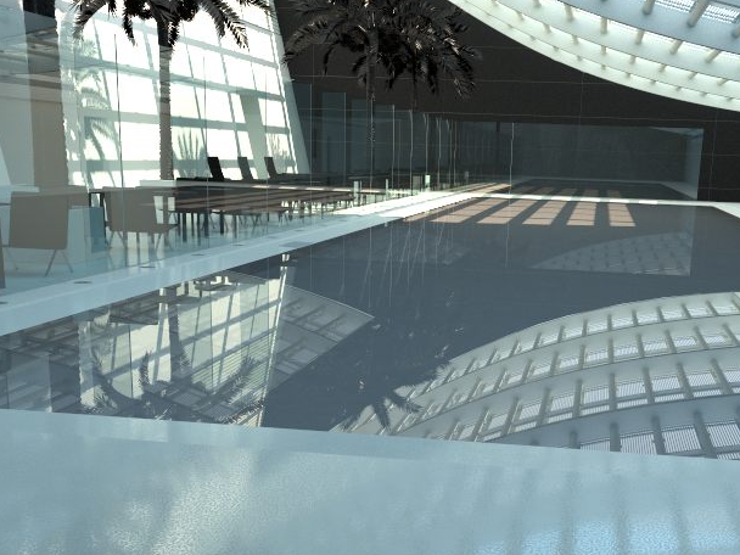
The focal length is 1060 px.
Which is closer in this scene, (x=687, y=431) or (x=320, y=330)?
(x=687, y=431)

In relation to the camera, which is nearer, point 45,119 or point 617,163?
point 45,119

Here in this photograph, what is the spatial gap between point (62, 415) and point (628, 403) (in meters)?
3.45

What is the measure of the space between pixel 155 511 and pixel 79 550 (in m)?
0.49

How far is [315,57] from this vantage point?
4399cm

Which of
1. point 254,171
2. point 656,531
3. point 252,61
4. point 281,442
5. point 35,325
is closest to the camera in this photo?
point 656,531

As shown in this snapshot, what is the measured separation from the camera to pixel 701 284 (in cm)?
1357

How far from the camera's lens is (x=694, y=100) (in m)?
40.6

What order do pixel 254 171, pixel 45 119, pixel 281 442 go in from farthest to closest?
1. pixel 254 171
2. pixel 45 119
3. pixel 281 442

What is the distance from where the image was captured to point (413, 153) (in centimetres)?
3277

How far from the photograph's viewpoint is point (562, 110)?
42182mm

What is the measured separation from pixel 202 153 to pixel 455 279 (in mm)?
4507

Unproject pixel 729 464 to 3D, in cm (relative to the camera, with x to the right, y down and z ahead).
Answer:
(186, 95, 531)

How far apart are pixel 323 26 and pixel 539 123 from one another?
45.9 feet

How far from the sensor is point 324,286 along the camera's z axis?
40.4 feet

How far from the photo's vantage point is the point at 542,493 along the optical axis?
4.67 metres

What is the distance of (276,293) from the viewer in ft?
38.0

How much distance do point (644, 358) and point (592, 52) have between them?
28.6 metres

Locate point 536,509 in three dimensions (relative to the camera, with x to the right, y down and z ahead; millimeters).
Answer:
(712, 988, 4445)

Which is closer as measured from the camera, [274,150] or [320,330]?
[320,330]

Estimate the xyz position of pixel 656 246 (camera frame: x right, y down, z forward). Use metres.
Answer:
(5.24, -0.57, 19.45)

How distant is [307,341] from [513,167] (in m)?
33.6

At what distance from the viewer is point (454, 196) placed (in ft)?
128
